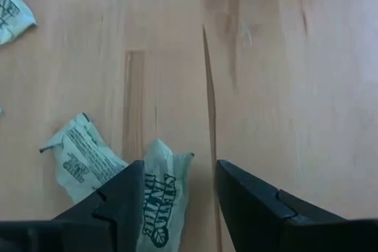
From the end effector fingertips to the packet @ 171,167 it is 8 mm.
